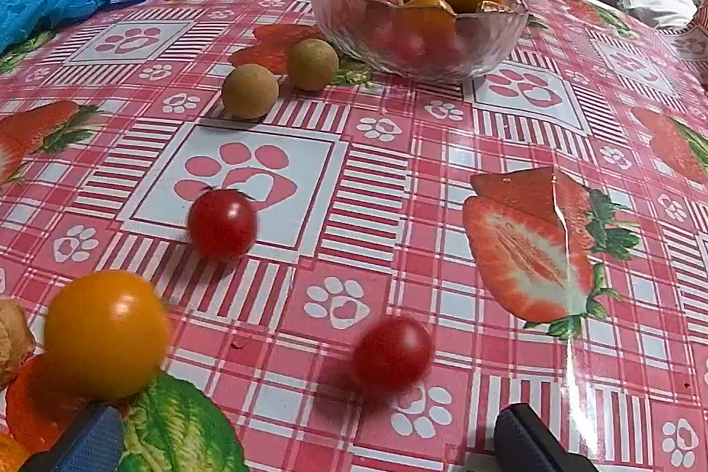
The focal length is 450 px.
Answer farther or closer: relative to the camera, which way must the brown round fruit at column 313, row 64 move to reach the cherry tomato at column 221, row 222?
Closer

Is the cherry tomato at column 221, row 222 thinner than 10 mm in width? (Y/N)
N

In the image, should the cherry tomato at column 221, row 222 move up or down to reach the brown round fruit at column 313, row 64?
Up

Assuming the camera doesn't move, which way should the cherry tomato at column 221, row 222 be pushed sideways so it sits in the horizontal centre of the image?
Right

